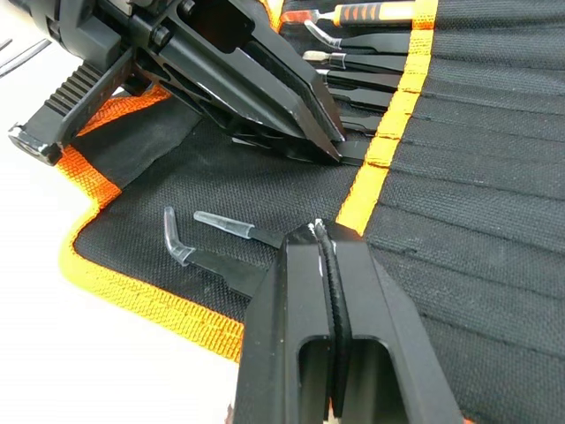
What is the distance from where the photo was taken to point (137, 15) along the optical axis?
108mm

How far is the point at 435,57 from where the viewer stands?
15.7cm

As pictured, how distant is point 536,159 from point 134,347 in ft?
0.461

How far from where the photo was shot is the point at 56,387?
0.323 feet

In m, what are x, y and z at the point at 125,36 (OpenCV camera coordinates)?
(-0.051, -0.056, 0.113)

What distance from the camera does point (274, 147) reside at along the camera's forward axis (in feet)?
0.447

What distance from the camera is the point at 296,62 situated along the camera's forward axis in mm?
128

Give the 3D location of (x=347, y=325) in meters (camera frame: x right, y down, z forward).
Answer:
(0.011, 0.020, 0.061)

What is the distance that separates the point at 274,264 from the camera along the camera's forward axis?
0.080m

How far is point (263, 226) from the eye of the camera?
0.385ft

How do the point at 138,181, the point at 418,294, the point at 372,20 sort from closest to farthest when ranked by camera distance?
the point at 418,294 → the point at 138,181 → the point at 372,20

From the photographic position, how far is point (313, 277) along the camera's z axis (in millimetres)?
69

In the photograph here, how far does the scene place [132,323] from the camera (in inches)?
4.16

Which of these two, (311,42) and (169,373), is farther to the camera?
(311,42)

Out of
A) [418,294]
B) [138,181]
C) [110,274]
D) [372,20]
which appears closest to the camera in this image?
[418,294]

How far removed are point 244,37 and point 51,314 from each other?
0.114 meters

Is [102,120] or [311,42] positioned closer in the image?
[102,120]

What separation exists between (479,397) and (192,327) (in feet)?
0.242

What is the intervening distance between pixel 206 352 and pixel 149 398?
1.9 centimetres

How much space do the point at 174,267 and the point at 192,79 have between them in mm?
62

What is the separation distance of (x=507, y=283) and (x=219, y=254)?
8.3 centimetres

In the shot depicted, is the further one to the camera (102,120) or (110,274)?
(102,120)

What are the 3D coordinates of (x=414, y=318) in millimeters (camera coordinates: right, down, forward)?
(25, 21, 65)
